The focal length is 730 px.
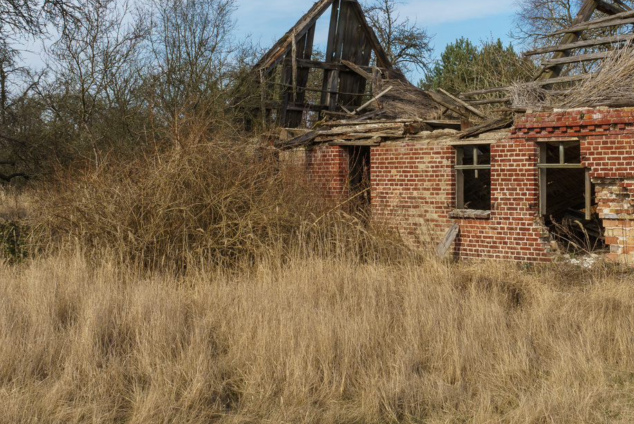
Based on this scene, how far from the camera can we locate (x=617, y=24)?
39.5 ft

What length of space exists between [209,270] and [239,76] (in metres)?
9.29

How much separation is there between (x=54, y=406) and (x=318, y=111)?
14.6 m

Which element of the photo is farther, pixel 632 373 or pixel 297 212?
pixel 297 212

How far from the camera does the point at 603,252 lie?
35.9 feet

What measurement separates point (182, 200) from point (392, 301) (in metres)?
3.93

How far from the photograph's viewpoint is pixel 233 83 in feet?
60.3

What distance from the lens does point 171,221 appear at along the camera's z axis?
10.3m

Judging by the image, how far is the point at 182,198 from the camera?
33.9 feet

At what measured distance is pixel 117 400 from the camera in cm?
548

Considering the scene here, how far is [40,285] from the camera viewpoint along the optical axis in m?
7.96

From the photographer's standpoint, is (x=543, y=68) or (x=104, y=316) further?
(x=543, y=68)

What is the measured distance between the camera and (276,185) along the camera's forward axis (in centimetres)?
1109

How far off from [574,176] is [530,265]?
227 centimetres

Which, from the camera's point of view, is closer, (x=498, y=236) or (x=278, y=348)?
(x=278, y=348)

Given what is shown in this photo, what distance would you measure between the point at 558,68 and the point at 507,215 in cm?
311

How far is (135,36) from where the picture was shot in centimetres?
1998

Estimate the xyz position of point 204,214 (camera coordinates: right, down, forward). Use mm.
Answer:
(-1536, 15, 10444)

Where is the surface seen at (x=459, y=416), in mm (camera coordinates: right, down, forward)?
(979, 1391, 5027)

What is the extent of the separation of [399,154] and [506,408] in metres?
8.99

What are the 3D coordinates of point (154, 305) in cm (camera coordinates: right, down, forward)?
(-153, 88, 729)

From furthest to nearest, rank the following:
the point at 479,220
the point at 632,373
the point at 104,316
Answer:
the point at 479,220
the point at 104,316
the point at 632,373

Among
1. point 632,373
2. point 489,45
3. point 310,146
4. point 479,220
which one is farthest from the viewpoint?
point 489,45
